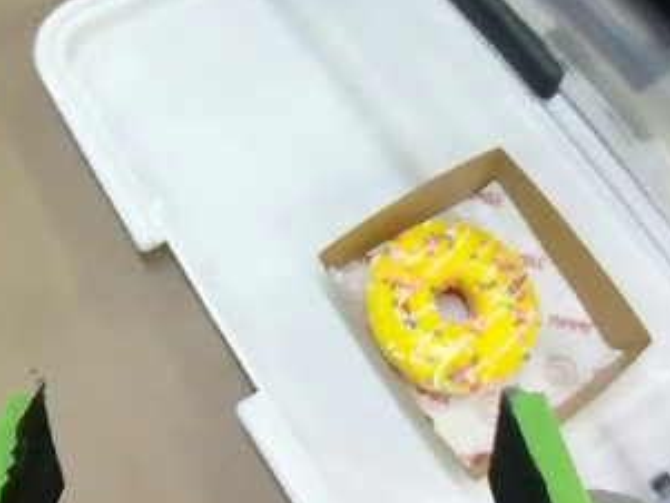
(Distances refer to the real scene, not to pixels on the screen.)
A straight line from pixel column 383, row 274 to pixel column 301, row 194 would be 7.9 centimeters long.
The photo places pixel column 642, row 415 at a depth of 42.9 centimeters.
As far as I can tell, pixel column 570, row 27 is 30.3 centimeters from the camera.
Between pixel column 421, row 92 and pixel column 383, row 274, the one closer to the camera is pixel column 383, row 274.
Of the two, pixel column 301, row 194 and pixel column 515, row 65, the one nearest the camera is pixel column 515, row 65.
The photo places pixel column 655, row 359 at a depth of 44.4 centimeters.
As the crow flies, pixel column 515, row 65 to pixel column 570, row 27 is 4.0 centimeters.
